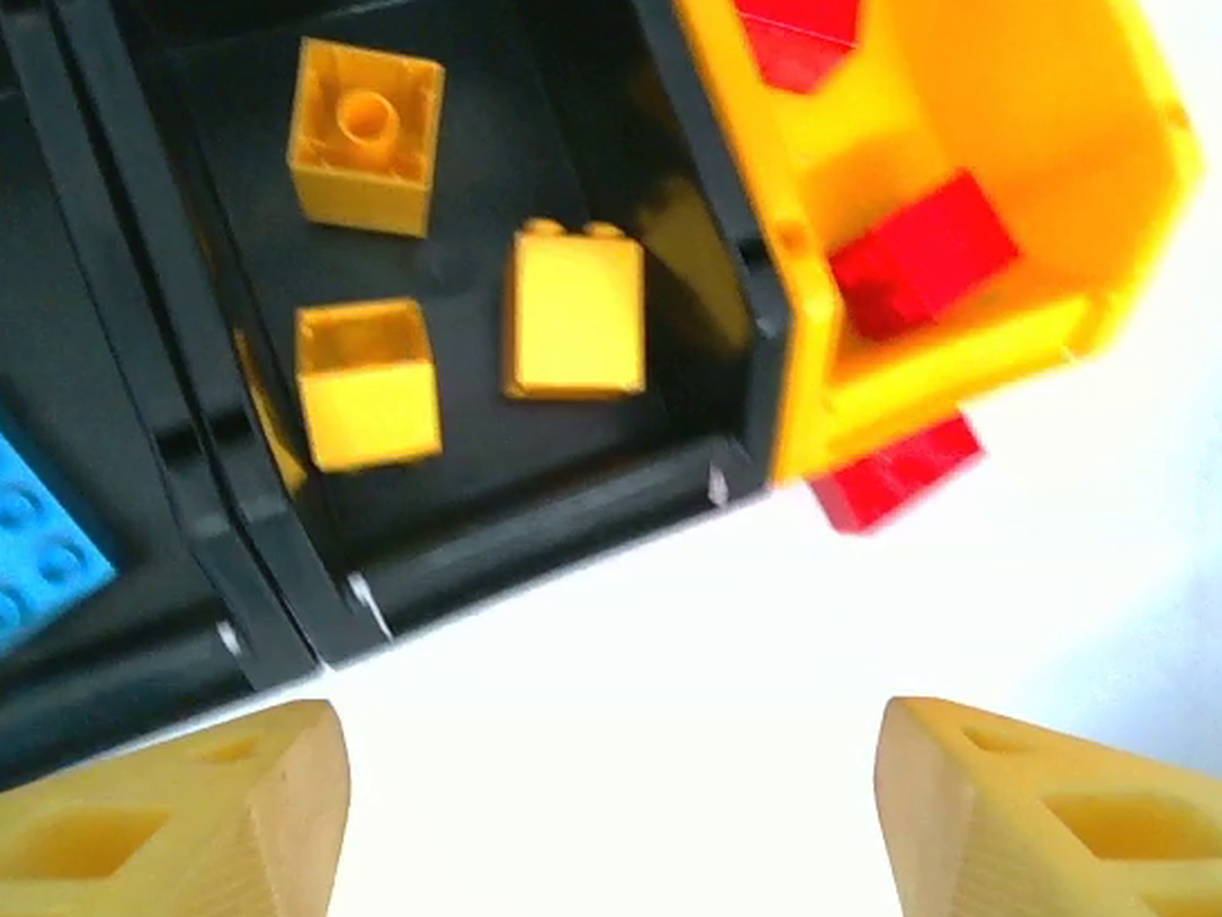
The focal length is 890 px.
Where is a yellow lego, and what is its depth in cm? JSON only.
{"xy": [367, 104], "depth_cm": 21.1}
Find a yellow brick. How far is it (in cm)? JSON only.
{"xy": [578, 284], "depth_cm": 22.6}
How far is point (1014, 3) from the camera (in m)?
0.244
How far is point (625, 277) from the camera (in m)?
0.228
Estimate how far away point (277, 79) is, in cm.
24.4
